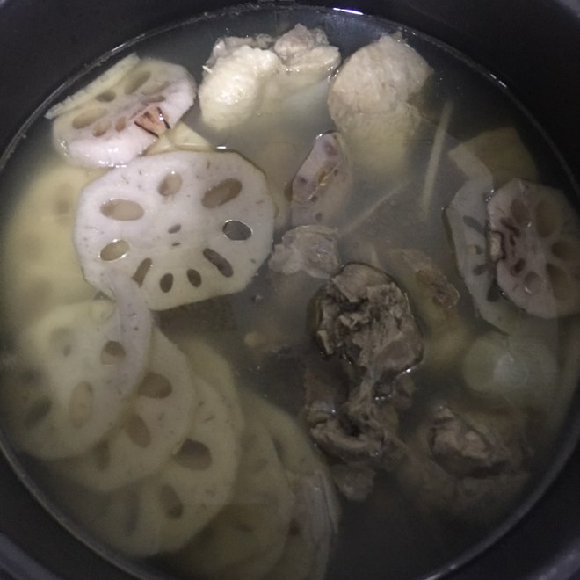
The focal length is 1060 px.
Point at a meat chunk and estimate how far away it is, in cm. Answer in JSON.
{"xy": [361, 371], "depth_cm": 35.1}
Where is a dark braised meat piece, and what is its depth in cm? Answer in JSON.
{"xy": [467, 463], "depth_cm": 34.3}
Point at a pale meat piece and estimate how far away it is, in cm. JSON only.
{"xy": [379, 100], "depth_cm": 40.2}
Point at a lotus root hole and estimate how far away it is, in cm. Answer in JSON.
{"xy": [81, 403], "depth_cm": 36.2}
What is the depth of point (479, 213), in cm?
38.5
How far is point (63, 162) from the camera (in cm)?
40.0
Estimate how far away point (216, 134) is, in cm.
40.3
